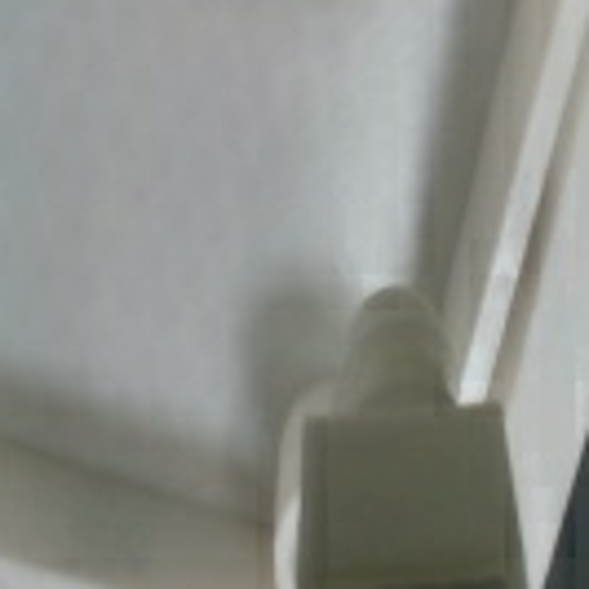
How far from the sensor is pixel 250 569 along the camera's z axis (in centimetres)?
19.6

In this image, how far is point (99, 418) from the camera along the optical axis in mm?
197

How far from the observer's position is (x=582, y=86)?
0.462 ft

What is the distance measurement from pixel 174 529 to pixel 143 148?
2.40 inches

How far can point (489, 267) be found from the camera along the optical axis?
0.16 m

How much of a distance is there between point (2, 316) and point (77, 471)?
3.1 centimetres

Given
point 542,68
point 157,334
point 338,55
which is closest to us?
point 542,68

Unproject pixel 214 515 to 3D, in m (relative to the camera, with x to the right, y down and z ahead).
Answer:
(-0.023, 0.036, 0.203)

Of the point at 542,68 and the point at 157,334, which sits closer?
the point at 542,68

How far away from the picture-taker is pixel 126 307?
187 millimetres

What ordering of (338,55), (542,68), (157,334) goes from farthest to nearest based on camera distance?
(157,334)
(338,55)
(542,68)

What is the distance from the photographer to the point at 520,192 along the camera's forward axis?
0.490 ft

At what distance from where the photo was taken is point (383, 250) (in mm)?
180

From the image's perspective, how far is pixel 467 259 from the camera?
17.1cm

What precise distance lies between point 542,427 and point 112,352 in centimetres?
11.1

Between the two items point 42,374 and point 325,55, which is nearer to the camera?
point 325,55

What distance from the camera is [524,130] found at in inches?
5.79

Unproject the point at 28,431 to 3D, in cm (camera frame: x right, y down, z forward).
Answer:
(-7.2, 2.1, 19.9)

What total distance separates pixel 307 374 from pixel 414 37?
0.06m

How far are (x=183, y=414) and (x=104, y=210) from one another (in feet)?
0.12

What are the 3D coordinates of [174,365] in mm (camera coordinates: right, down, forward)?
(-32, 11, 191)

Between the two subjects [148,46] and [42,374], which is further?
[42,374]
